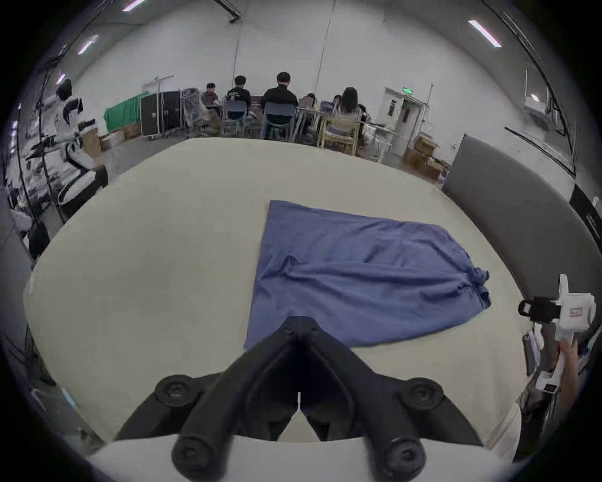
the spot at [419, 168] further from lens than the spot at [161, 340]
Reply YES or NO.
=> YES
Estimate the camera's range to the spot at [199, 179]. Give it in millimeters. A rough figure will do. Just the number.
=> 540
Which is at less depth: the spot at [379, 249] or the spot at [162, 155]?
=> spot at [379, 249]
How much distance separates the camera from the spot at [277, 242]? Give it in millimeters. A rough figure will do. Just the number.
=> 364
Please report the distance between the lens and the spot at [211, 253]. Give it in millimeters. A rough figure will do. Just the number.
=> 318
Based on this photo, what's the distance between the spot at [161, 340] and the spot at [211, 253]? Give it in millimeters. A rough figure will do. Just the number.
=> 186
